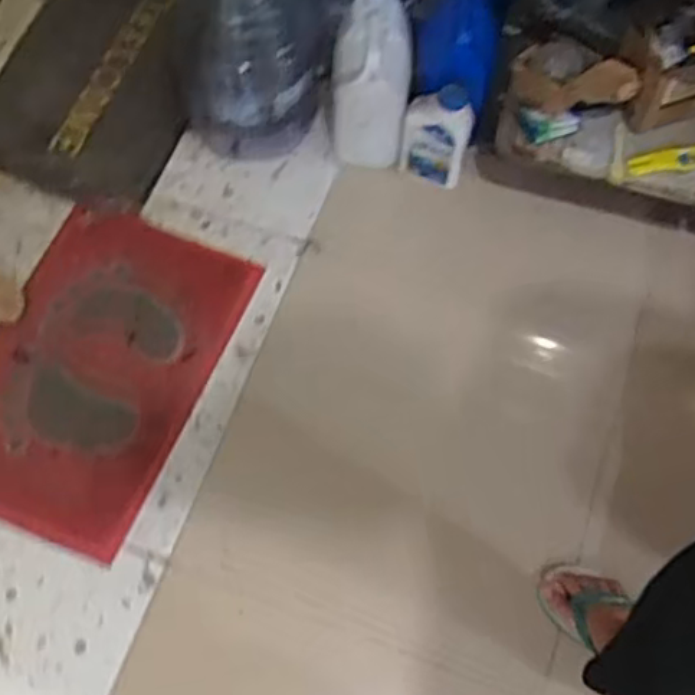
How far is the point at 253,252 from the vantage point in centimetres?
160.2

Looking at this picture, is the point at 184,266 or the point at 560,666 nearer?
the point at 560,666

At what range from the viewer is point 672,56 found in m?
1.461

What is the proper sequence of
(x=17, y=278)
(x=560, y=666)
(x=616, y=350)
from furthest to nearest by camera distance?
(x=616, y=350)
(x=17, y=278)
(x=560, y=666)

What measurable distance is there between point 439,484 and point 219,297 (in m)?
0.523

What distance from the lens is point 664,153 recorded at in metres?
1.505

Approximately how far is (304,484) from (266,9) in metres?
0.776

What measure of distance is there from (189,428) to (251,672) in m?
0.401

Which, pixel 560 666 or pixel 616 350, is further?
pixel 616 350

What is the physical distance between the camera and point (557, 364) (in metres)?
1.692

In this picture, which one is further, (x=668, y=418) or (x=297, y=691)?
(x=668, y=418)

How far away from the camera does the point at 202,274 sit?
1569 mm

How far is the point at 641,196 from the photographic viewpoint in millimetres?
1525

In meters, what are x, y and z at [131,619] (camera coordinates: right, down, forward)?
(-0.329, 0.414, 1.346)

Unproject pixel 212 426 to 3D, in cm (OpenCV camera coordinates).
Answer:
(-22.6, 13.2, 147.8)

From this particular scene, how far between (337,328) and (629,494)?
1.894 feet

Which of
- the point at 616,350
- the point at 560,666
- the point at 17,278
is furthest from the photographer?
the point at 616,350

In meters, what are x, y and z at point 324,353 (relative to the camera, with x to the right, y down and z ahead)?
(-0.041, 0.010, 1.580)

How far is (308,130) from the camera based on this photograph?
5.322 feet

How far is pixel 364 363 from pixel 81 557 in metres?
0.583

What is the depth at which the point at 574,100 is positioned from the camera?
1500 millimetres

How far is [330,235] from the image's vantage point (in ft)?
5.216

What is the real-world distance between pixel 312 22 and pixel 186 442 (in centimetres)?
73.8
